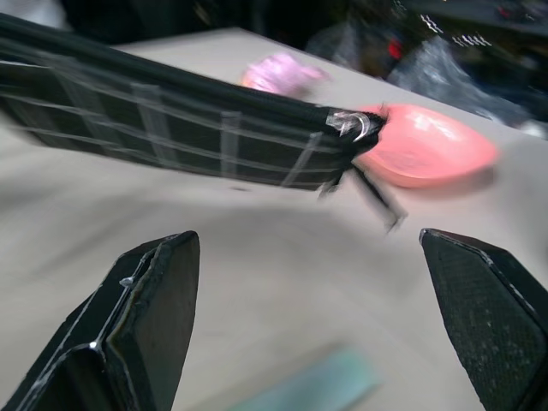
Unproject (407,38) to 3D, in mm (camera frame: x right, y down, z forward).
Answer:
(373, -450, 915)

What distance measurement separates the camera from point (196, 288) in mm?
95

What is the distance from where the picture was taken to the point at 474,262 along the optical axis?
7.6 centimetres

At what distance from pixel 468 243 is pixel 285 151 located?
0.114 meters

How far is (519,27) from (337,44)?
428mm

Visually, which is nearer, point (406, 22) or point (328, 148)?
point (328, 148)

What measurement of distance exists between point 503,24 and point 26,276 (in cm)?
106.7

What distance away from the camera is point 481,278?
73 millimetres

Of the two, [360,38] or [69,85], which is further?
[360,38]

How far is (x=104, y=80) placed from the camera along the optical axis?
0.506 feet

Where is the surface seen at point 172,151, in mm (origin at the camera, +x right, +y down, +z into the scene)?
(-57, -31, 199)

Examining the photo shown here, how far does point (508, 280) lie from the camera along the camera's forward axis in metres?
0.067

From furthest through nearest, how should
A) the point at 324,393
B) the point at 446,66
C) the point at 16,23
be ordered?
the point at 446,66 > the point at 324,393 > the point at 16,23

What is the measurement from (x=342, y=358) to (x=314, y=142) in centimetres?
12.7

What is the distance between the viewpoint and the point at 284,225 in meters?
0.271

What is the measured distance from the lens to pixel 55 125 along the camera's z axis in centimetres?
19.6

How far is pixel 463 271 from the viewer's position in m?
0.080

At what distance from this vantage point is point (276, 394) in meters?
0.182

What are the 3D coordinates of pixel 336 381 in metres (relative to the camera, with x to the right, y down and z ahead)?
(0.037, 0.099, 0.190)

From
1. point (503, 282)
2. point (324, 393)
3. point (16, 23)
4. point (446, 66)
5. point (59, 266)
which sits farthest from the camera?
point (446, 66)

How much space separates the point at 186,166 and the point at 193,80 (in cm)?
7.3

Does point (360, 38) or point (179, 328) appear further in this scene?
point (360, 38)

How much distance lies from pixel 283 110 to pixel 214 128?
37 mm
